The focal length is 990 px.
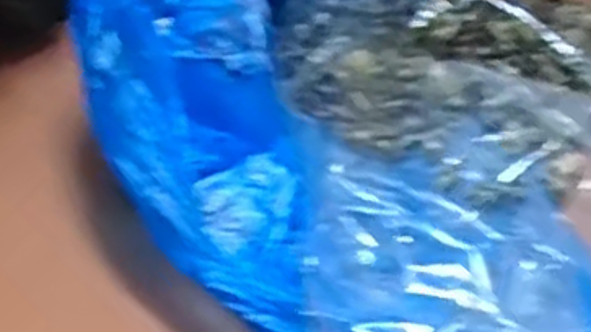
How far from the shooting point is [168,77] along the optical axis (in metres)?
0.344

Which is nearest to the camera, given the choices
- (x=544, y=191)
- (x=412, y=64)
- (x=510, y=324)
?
(x=510, y=324)

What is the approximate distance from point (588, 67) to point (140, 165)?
0.599 ft

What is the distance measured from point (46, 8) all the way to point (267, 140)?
133 mm

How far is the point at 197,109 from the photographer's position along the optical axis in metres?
0.343

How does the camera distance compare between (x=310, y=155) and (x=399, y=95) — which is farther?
(x=399, y=95)

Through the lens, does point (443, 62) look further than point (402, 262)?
Yes

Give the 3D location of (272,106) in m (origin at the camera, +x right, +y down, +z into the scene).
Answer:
(-0.008, -0.022, 0.362)

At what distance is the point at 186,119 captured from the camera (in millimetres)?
337

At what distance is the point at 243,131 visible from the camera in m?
0.351

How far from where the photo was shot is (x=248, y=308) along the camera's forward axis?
1.020 ft

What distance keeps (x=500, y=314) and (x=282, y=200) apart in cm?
8.2

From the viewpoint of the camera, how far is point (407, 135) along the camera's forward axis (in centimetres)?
39.3

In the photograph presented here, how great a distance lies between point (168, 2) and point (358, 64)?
0.089 m

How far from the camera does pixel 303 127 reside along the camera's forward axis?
36.7 cm

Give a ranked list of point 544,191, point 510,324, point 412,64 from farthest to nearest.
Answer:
1. point 412,64
2. point 544,191
3. point 510,324

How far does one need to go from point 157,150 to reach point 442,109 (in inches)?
4.97

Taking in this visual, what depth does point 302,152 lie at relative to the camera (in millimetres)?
358

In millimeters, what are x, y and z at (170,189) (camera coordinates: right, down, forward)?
(-42, 8, 329)

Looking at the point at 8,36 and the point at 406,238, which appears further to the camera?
the point at 8,36

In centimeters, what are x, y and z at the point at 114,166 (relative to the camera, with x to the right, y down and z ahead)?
(-6.2, 0.0, 33.4)

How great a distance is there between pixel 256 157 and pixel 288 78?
0.052 metres

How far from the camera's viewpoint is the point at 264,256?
1.082 feet
